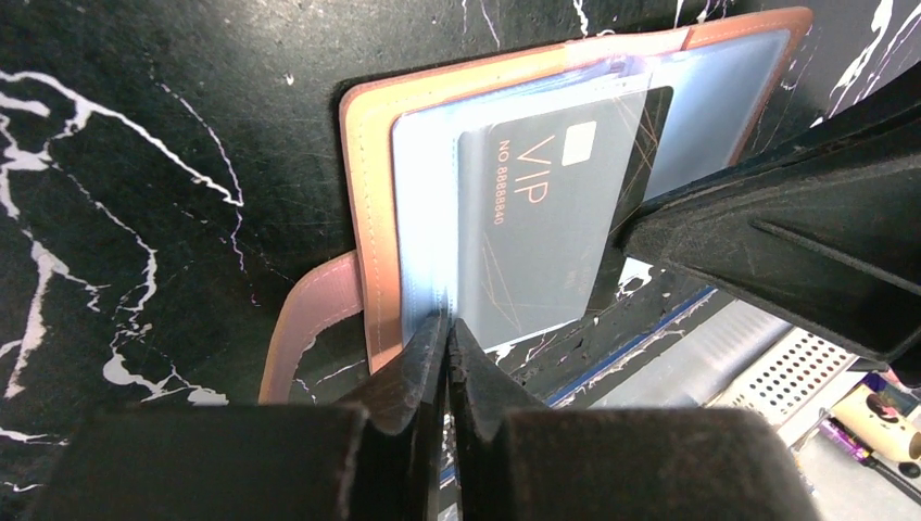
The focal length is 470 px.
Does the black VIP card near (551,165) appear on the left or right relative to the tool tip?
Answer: right
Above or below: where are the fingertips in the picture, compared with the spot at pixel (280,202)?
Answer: below
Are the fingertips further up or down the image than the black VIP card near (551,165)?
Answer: down
